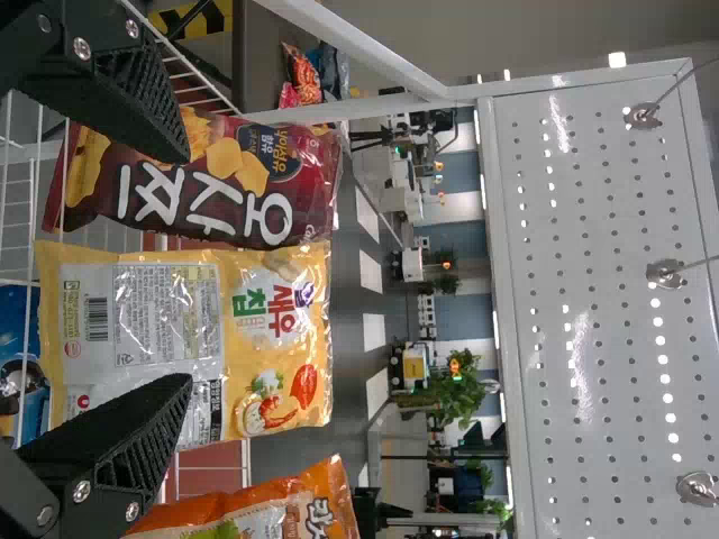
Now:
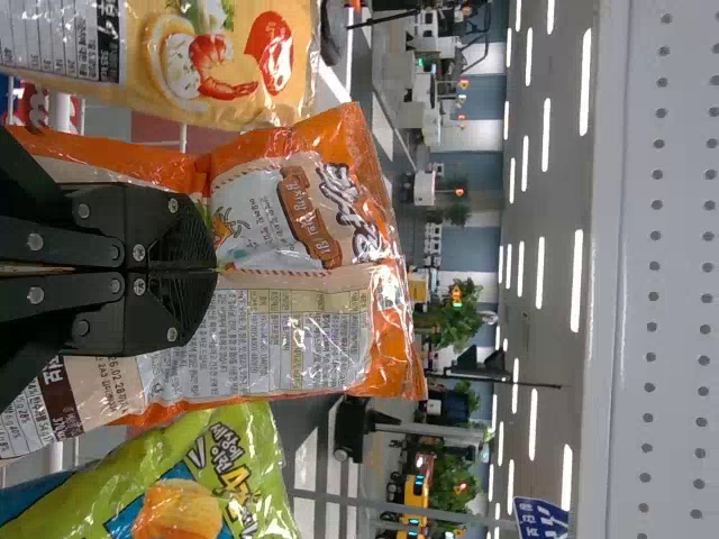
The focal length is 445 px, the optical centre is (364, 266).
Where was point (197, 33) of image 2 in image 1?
[263, 398]
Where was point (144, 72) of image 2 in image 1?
[233, 430]
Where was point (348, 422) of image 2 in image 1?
[361, 520]
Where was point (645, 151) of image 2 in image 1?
[540, 446]
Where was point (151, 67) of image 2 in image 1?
[237, 426]
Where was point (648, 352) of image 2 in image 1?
out of view
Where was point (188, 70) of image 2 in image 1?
[258, 420]
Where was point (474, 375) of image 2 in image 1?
[482, 454]
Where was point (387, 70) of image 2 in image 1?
[366, 165]
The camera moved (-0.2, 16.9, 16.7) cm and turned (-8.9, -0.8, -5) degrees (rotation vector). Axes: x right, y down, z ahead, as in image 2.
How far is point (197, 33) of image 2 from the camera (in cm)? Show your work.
In image 1: (263, 398)
Lens distortion: small
Corrected for the turn = (263, 398) rotated by (8.9, 0.8, 5) degrees = (265, 317)
Parallax in y = 317 - 33 = 284 px
Pixels from centre = 317 - 266 = 51 px
Depth = (focal length × move down - pixels from centre × move ahead) / parallax = (445 × 16.9 - 51 × 16.7) / 284 = (7520.5 - 851.7) / 284 = 6668.8 / 284 = 23.5 cm
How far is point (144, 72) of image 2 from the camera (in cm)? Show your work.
In image 1: (233, 430)
Lens distortion: small
Corrected for the turn = (233, 430) rotated by (8.9, 0.8, 5) degrees = (235, 344)
Parallax in y = 344 - 72 = 272 px
Pixels from centre = 344 - 266 = 78 px
Depth = (focal length × move down - pixels from centre × move ahead) / parallax = (445 × 16.9 - 78 × 16.7) / 272 = (7520.5 - 1302.6) / 272 = 6217.9 / 272 = 22.9 cm
